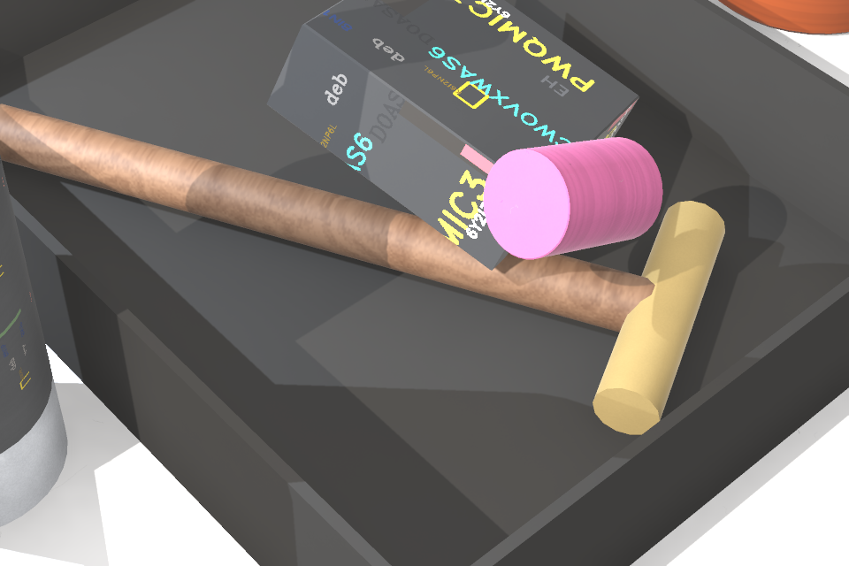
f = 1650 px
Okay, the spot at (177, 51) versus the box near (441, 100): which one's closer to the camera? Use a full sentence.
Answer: Between the spot at (177, 51) and the box near (441, 100), the one closer to the camera is the box near (441, 100).
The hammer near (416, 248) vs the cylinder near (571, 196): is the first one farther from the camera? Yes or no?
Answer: Yes.
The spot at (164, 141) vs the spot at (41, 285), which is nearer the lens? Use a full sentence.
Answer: For the spot at (164, 141) versus the spot at (41, 285), closer to the camera is the spot at (41, 285).
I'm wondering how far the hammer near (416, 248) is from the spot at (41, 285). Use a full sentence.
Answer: Taking depth into account, the spot at (41, 285) and the hammer near (416, 248) are 153 millimetres apart.
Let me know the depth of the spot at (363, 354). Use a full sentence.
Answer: The photo places the spot at (363, 354) at a depth of 676 millimetres.
